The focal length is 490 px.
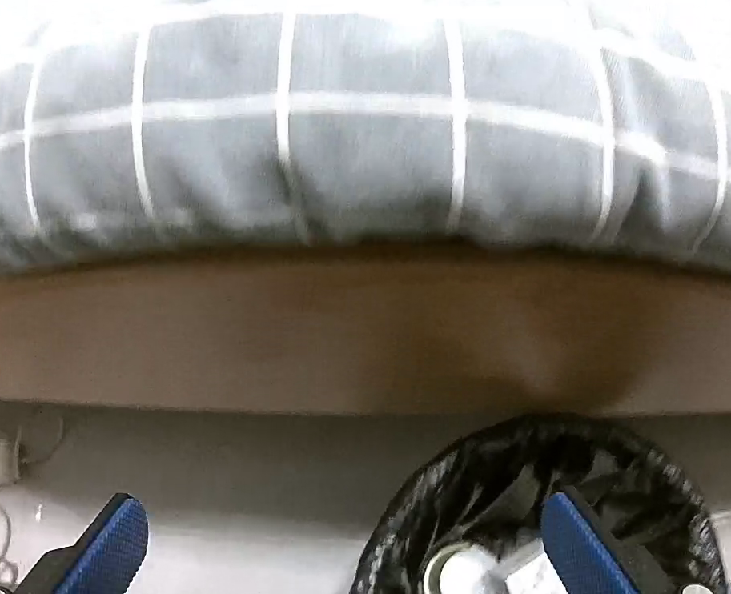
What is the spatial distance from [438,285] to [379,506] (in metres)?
0.403

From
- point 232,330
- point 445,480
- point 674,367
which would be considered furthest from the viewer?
point 445,480

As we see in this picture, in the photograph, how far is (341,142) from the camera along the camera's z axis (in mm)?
135

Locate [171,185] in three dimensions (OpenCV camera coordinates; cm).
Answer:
(-6.0, -3.7, 14.5)

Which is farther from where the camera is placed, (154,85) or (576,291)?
(576,291)

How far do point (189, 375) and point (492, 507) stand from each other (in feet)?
0.841

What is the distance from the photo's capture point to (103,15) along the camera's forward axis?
142 mm

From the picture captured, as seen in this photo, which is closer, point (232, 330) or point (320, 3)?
point (320, 3)

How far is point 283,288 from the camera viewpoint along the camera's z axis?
21.2 cm

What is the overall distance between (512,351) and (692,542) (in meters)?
0.226

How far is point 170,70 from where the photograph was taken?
0.444 ft

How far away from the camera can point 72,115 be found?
13.8cm

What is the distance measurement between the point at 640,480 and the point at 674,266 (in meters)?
0.210

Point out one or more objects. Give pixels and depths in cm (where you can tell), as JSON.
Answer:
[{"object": "silvery carton", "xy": [531, 593]}, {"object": "white round cup", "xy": [455, 579]}, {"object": "black bag", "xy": [539, 480], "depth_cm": 35.2}, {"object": "grey checked quilt", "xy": [347, 120], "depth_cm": 13.3}]

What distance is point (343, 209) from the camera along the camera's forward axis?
14.5cm

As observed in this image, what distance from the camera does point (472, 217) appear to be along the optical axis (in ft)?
0.467

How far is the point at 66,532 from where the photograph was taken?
498mm

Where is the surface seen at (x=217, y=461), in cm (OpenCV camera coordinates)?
(-18.1, 19.8, 55.7)
